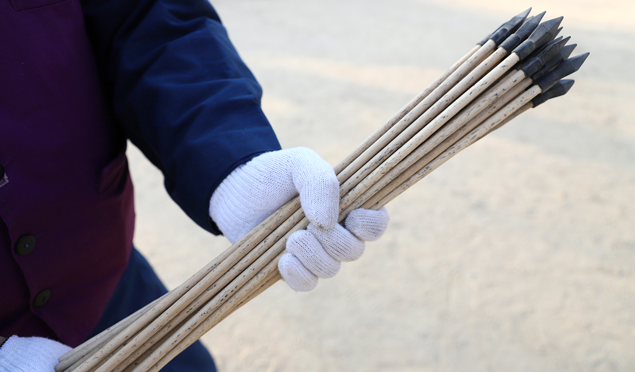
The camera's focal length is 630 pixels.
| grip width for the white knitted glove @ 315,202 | 94 mm |
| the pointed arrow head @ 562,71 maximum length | 42 mm |
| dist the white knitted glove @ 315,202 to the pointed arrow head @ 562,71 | 206 mm |
